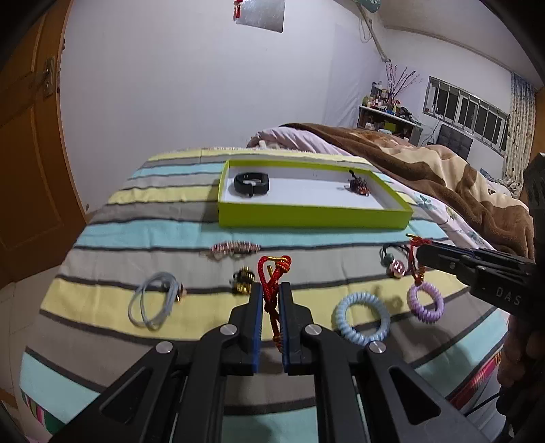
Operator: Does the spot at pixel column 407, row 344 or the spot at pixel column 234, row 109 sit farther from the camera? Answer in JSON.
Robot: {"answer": "spot at pixel column 234, row 109"}
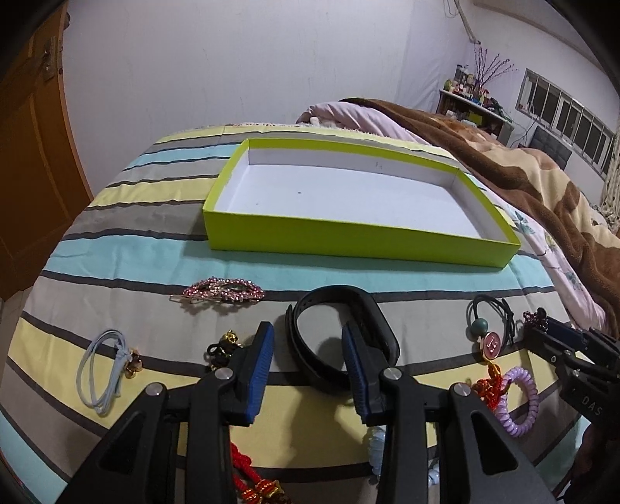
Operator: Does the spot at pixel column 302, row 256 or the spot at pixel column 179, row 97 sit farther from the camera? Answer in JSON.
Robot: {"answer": "spot at pixel column 179, row 97"}
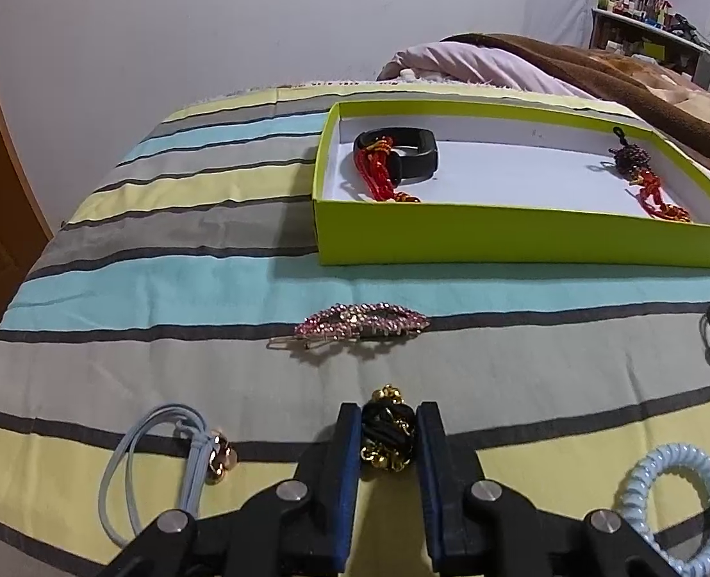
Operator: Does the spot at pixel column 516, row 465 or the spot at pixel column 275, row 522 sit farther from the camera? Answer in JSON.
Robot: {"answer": "spot at pixel column 516, row 465"}
